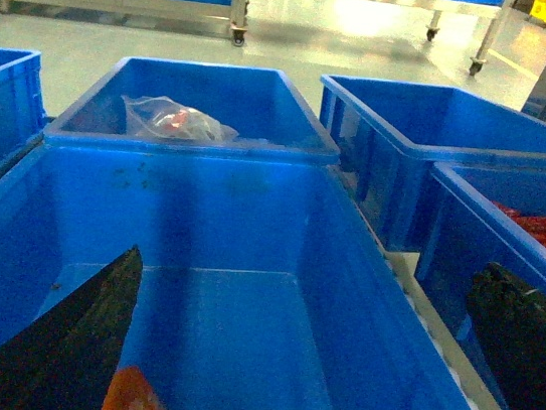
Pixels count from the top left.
I need to know whether the orange cap located at <132, 393> is less than 40cm from the hand's fingertips. Answer yes or no. -> yes
